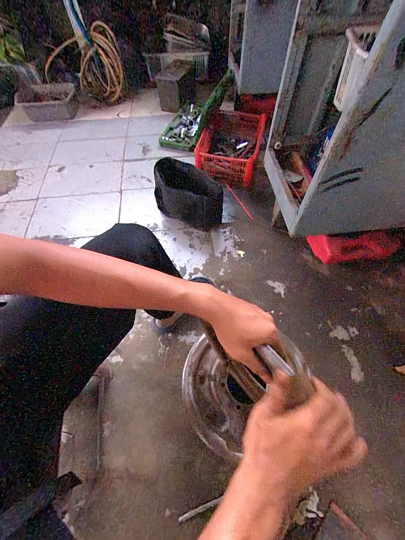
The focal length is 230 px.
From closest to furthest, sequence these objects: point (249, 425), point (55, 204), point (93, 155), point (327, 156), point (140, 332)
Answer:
point (249, 425) < point (327, 156) < point (140, 332) < point (55, 204) < point (93, 155)

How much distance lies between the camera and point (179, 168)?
91.3cm

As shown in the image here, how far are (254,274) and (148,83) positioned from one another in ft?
5.12

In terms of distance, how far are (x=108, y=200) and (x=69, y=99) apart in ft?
2.60

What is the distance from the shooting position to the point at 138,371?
2.371 ft

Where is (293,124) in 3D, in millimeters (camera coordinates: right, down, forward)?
(309, -496, 784)

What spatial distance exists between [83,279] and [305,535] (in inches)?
29.46

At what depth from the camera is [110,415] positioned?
0.66 m

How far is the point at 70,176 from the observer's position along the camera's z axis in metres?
1.19

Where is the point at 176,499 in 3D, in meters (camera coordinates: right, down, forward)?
(-0.063, 0.557, 0.558)

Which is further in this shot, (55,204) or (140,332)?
(55,204)

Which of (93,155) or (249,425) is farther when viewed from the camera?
(93,155)

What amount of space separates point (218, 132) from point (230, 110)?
145 mm

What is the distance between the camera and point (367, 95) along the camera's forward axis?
400mm

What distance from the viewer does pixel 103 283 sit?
0.945 feet

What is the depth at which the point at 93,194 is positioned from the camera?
113.3 centimetres

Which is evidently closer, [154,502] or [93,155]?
[154,502]

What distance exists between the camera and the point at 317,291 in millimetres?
844

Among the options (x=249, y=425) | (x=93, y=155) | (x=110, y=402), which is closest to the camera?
(x=249, y=425)

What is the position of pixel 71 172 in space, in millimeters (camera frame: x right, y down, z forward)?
(-690, -513, 1210)

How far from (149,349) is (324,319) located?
60.9 cm

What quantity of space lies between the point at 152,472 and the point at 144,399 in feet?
0.55

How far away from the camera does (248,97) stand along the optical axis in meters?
1.00
